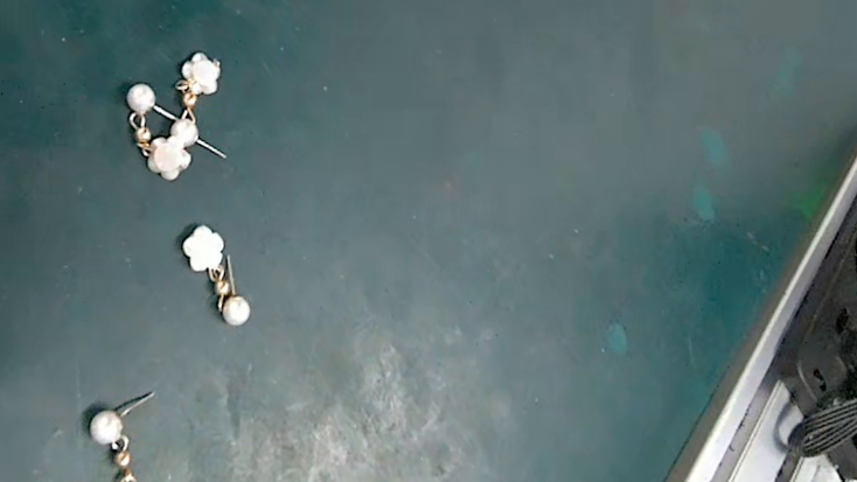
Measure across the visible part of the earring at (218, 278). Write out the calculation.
Real size ≈ 2.9 cm
Edge pixels: (195, 228), (239, 324)
Size in pixels = √((239 - 195)² + (324 - 228)²) = 106 px
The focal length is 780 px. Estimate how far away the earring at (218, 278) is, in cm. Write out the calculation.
Depth = focal length · real size / size in pixels = 780 · 2.9 / 106 = 21.3 cm
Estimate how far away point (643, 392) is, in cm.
31.4
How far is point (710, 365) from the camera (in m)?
0.338
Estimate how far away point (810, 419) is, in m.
0.351
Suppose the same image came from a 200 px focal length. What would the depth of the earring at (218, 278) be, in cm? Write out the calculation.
Depth = focal length · real size / size in pixels = 200 · 2.9 / 106 = 5.5 cm
